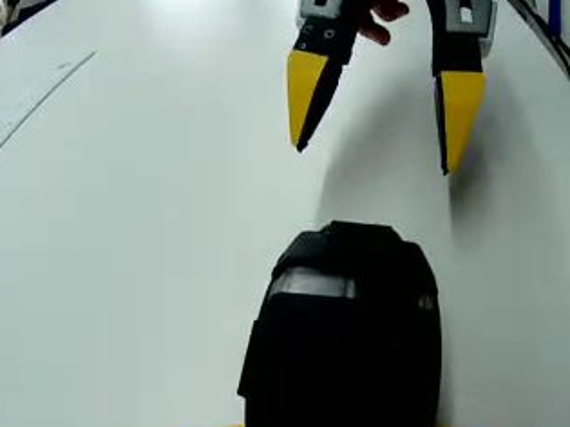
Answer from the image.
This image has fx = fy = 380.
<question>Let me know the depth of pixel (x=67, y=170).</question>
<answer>Approximately 0.265 metres.</answer>
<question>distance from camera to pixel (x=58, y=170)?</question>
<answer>Approximately 0.267 metres.</answer>
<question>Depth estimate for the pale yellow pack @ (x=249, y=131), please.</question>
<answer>Not in frame.</answer>
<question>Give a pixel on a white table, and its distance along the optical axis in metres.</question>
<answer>(x=98, y=304), 0.182 metres</answer>
